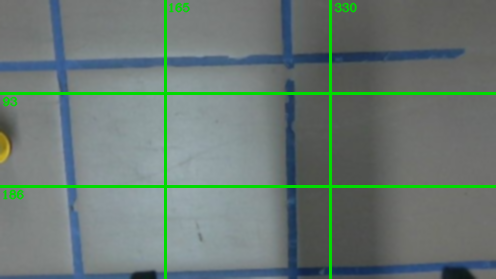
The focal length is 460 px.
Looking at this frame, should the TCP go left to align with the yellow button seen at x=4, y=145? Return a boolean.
True
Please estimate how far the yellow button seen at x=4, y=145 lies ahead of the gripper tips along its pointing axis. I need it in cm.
33.4 cm ahead.
